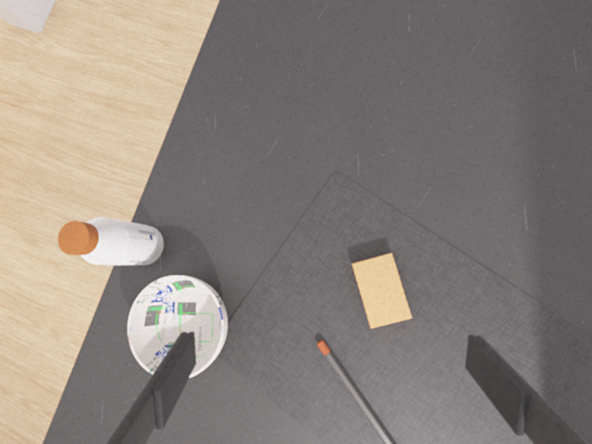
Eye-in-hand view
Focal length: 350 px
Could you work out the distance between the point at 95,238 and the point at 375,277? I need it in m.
0.267
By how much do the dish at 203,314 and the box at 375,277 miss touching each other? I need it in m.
0.139
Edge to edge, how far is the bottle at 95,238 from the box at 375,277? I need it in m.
0.220
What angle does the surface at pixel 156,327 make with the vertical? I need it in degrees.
37
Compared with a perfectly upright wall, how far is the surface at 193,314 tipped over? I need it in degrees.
90
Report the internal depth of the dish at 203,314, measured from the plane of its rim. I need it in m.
0.040
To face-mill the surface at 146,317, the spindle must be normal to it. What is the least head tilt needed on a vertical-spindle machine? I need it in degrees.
67
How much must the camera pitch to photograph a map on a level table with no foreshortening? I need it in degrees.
11
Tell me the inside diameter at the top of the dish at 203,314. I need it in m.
0.099
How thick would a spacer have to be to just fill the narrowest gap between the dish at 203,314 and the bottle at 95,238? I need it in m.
0.032
